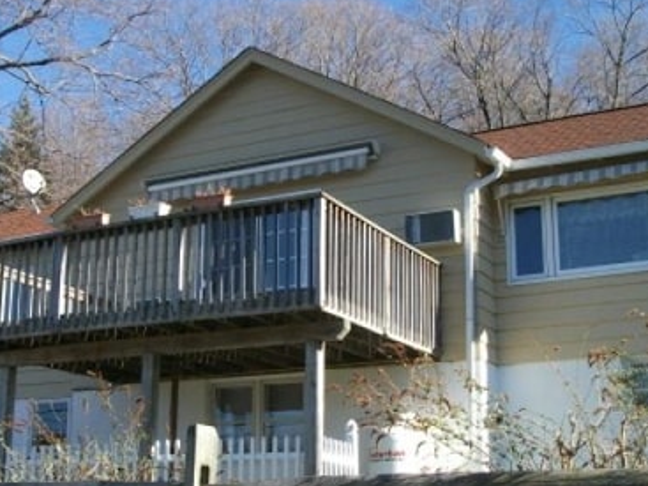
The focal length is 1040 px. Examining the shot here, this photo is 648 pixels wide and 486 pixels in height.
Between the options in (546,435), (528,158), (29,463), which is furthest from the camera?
(528,158)

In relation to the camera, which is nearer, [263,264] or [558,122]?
[263,264]

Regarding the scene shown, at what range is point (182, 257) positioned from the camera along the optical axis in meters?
12.3

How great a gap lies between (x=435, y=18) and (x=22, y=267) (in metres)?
28.5

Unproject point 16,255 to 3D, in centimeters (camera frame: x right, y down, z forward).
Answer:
(-400, 16, 1356)

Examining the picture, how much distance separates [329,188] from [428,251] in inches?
74.8

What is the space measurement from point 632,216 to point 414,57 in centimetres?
2529

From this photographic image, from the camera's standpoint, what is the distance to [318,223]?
1139cm

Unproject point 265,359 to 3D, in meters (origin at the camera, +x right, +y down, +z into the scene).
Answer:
(-0.80, 1.59, 14.12)

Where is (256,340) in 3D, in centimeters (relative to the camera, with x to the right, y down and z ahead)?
(-80, 115, 1226)

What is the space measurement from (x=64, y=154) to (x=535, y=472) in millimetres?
28960

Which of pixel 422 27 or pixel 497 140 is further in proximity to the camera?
pixel 422 27

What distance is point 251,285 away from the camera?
1181cm

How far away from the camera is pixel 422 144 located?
1450cm

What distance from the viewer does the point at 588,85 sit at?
36.7 m

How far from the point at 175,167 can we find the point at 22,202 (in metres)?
21.1

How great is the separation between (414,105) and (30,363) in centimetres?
2506

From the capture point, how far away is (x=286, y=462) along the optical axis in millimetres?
11960

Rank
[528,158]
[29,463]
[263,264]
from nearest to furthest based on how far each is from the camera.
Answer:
[29,463] < [263,264] < [528,158]

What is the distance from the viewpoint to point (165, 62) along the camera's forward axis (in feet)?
99.2

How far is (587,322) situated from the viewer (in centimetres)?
1360

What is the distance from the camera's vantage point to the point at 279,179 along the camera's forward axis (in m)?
15.3
